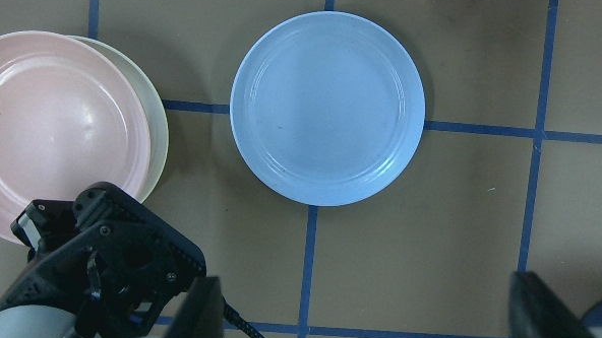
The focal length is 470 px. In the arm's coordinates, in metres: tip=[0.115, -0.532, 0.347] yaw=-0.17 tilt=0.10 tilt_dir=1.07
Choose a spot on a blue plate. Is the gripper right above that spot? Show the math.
Blue plate: at (328, 98)
Spot straight below the gripper: (329, 162)
Offset right in the picture ~ 0.000 m
Offset up in the picture ~ 0.068 m
Picture right, in the arm's axes = (cos(yaw), sin(yaw)) = (cos(-0.17), sin(-0.17)) = (0.986, -0.169)
Picture up, in the arm's axes = (-sin(yaw), cos(yaw)) = (0.169, 0.986)
Move = offset right * picture right + offset up * picture up = 0.000 * (0.986, -0.169) + 0.068 * (0.169, 0.986) = (0.011, 0.067) m
New position = tip + move = (0.115, -0.532) + (0.011, 0.067) = (0.126, -0.465) m
Length of the move = sqrt(0.011**2 + 0.067**2) = 0.068 m
Lined up (within 0.02 m)? 0.068 >= 0.02, so no
